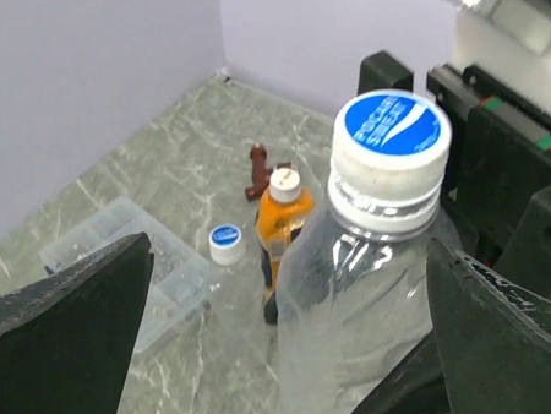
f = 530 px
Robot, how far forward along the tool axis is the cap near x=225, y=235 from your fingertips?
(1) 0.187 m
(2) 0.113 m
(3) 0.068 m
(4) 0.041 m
(1) 0.187 m

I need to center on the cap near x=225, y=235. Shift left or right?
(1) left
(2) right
(1) left

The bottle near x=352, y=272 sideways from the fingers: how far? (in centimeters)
Right: 1.9 cm.

